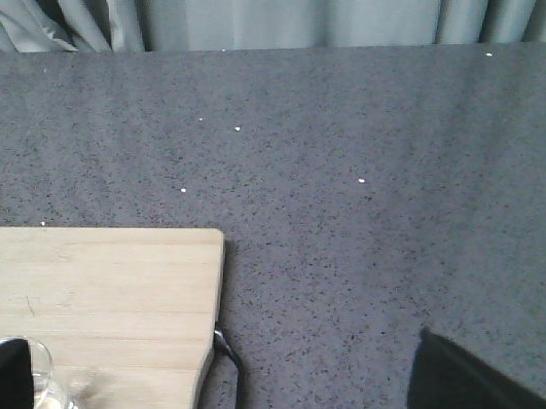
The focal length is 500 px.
- find the forward offset of the black handle from the fingertips along the tool axis
(Unit: millimeters)
- 172 millimeters
- How far must I translate sideways so my jaws align with the black handle in millimeters?
- Left 3 millimeters
